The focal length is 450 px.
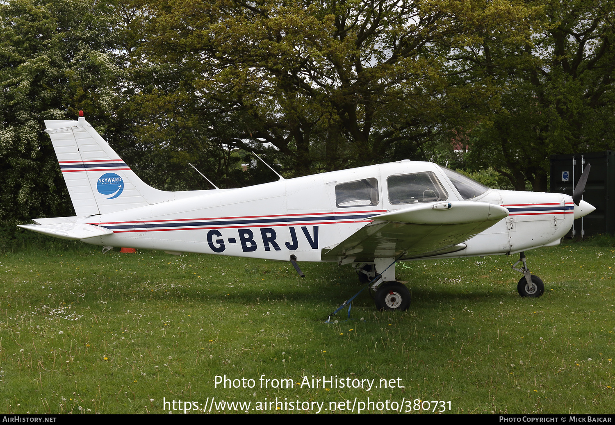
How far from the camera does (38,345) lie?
16.4 feet

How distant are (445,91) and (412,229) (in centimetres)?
975

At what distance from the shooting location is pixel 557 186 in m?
13.8

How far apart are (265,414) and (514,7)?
43.3 feet

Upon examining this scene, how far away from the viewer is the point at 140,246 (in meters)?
7.19

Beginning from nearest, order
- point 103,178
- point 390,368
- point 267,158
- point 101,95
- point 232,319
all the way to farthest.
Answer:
1. point 390,368
2. point 232,319
3. point 103,178
4. point 101,95
5. point 267,158

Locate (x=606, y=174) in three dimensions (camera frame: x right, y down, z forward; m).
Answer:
(8.47, -1.08, 12.70)

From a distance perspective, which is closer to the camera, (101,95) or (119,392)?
(119,392)

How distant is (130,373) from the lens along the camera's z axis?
4.29 meters

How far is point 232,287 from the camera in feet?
27.6

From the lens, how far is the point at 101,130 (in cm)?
1288

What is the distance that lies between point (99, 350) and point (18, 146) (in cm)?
987

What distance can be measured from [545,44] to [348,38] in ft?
26.6

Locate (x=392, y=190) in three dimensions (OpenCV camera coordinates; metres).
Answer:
(1.28, -0.33, 6.70)

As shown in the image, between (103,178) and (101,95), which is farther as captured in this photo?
(101,95)

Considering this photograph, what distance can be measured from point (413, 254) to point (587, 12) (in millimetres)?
12354

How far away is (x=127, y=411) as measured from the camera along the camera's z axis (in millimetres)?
3604

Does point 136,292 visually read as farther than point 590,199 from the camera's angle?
No

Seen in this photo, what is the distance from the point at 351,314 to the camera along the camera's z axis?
6363mm

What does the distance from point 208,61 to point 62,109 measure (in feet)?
15.0

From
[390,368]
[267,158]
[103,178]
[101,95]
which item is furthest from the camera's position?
[267,158]

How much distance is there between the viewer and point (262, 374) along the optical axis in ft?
14.1

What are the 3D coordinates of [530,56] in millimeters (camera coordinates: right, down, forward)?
(7181, -5011, 14406)
